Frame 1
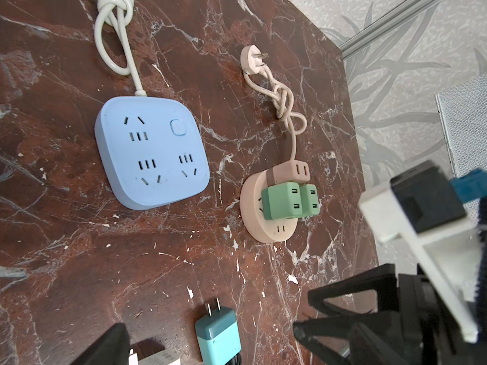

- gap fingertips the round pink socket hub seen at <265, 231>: 8.8 inches
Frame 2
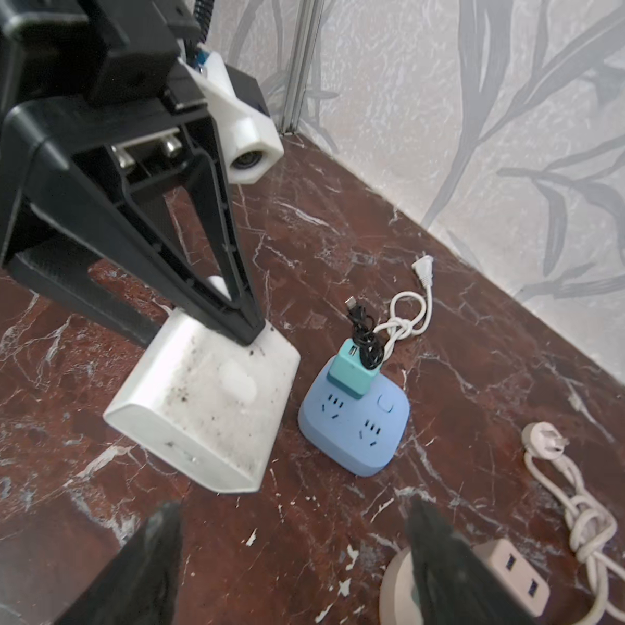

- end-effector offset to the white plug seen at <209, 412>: 1.0 inches left, 0.4 inches up, 1.1 inches forward
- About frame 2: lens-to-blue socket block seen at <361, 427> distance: 13.4 inches
